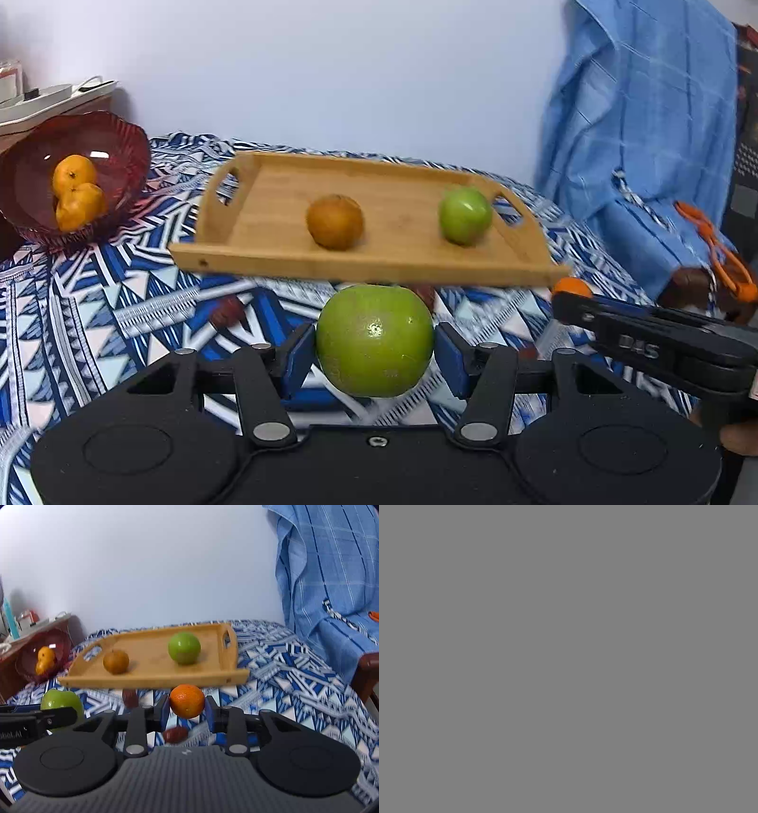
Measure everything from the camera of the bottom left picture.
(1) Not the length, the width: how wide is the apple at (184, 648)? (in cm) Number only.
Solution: 6.0
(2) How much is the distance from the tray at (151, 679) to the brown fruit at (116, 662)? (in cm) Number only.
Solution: 8.9
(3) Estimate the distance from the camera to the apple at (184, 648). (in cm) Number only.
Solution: 30.4
